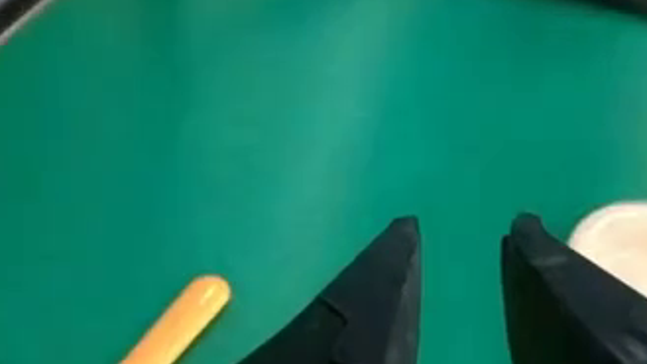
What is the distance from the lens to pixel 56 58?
0.416 metres

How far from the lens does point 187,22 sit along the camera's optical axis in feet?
1.520

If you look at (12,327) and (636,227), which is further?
(636,227)

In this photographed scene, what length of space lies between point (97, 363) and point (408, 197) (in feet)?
0.575

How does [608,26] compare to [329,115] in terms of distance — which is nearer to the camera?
[329,115]

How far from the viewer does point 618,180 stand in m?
0.394

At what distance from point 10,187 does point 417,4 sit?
33.1 cm

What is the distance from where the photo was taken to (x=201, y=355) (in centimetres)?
28.6

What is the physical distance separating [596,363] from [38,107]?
1.232 ft

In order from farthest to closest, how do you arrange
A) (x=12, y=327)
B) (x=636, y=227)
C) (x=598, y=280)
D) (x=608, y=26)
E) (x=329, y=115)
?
1. (x=608, y=26)
2. (x=329, y=115)
3. (x=636, y=227)
4. (x=12, y=327)
5. (x=598, y=280)

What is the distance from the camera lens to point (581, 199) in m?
0.378

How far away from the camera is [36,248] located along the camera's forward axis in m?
0.316

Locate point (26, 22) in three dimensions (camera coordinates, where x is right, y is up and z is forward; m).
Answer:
(-0.191, 0.104, 0.440)

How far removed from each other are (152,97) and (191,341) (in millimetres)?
173

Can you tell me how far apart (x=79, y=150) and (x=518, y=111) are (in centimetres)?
27.7

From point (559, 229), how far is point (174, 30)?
28.9 cm

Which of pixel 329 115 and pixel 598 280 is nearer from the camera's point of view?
pixel 598 280

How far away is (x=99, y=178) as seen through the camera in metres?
0.350

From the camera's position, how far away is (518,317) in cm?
8.9

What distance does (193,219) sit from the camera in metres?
0.337

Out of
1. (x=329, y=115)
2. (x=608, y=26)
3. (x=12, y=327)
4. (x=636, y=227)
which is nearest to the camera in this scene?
(x=12, y=327)

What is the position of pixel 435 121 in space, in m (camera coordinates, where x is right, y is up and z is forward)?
(0.075, 0.040, 0.415)

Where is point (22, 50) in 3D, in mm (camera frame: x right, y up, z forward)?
(-183, 82, 418)
